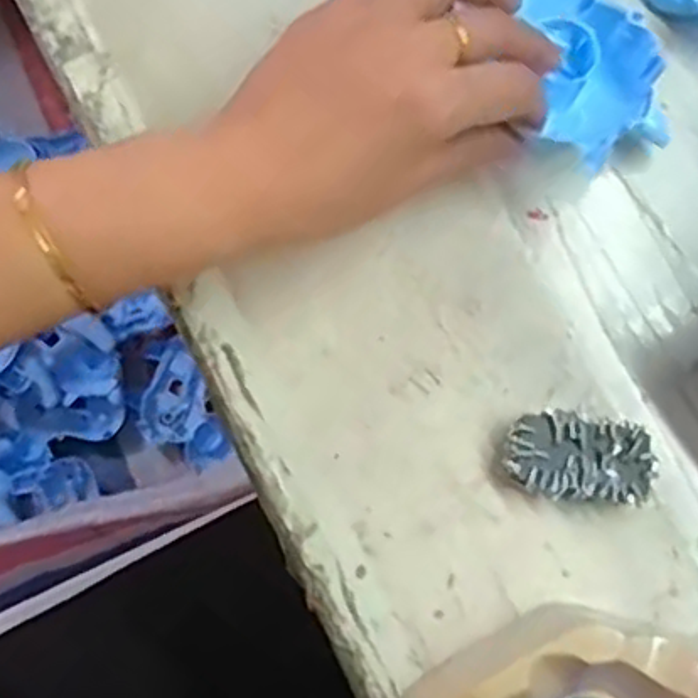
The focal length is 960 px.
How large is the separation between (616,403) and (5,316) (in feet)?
0.766

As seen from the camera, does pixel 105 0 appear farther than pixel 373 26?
Yes

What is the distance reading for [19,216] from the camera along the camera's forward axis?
1.026ft

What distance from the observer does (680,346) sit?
391 mm

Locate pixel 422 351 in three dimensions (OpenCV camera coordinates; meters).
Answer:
(0.029, 0.001, 0.386)

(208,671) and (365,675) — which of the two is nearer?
(365,675)

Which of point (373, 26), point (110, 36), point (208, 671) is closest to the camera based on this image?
point (373, 26)

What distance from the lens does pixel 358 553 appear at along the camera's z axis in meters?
0.365

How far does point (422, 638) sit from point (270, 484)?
8.1 centimetres

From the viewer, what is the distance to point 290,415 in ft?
1.239

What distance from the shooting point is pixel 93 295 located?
0.327 metres

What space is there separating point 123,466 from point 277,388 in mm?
697

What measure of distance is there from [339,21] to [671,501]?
22.0 cm

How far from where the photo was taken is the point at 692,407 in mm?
385

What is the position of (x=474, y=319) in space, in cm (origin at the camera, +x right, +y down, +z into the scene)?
(5.1, -1.2, 39.1)

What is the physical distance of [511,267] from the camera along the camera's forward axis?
39.8 centimetres

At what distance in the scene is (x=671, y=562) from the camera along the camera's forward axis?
0.371m

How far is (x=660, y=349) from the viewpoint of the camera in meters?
0.391

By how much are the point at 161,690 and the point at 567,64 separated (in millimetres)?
399

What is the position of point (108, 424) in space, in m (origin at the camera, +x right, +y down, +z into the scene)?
(-0.263, 0.082, 1.036)

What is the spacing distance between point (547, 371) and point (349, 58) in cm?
14.6

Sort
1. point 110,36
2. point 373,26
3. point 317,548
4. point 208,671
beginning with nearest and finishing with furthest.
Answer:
point 373,26, point 317,548, point 110,36, point 208,671
